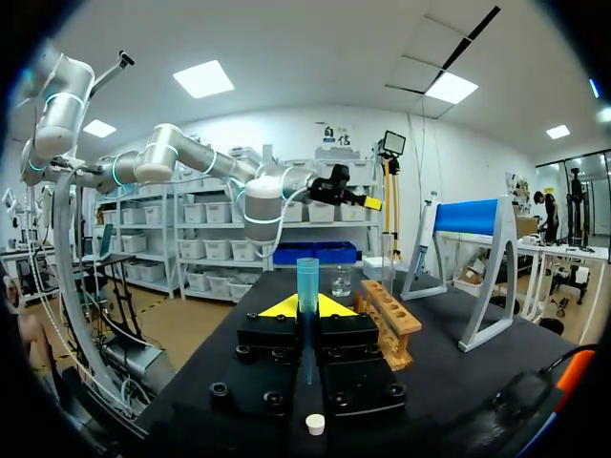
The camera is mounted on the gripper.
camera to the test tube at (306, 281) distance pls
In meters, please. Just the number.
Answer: 0.10
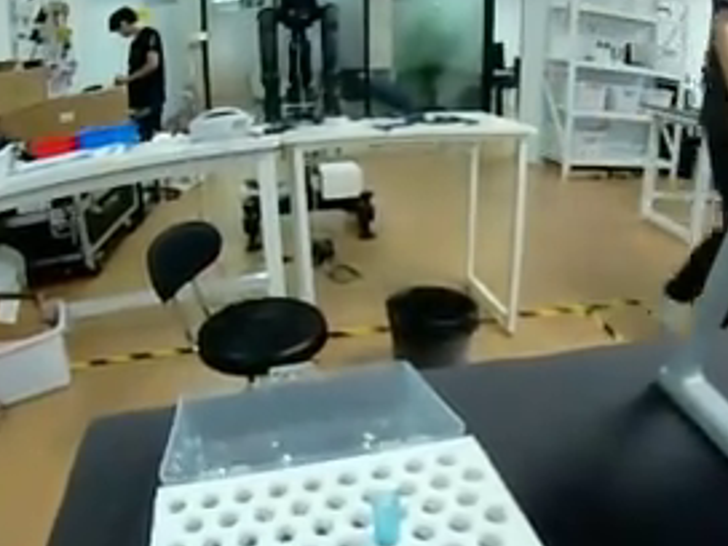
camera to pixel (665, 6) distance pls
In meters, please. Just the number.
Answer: 4.13
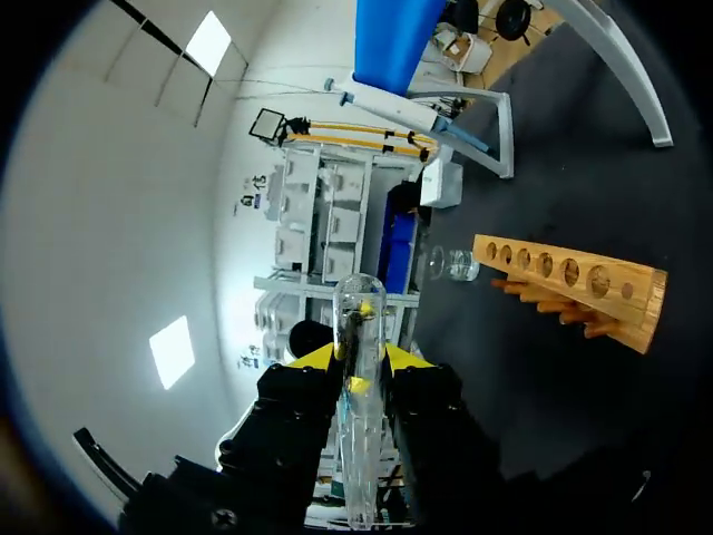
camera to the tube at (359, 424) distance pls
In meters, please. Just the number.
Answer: 0.09
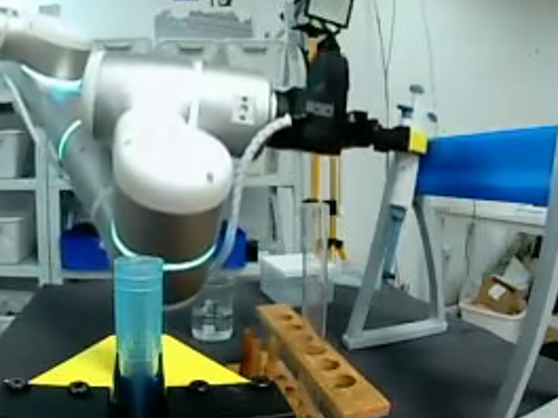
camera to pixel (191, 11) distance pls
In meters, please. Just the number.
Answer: 2.45
